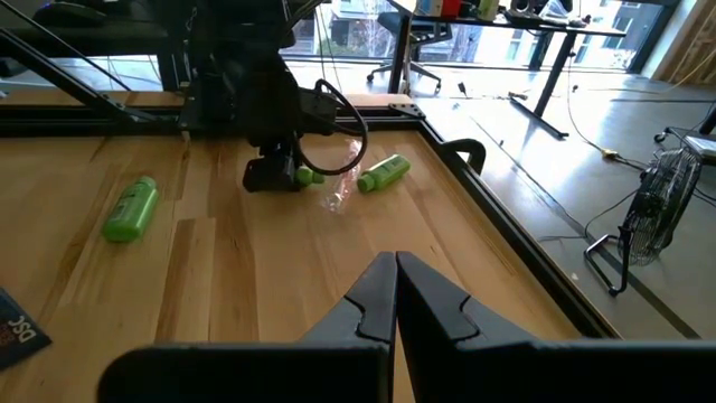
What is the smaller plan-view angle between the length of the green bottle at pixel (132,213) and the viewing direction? 7 deg
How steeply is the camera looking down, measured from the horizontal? 37 deg
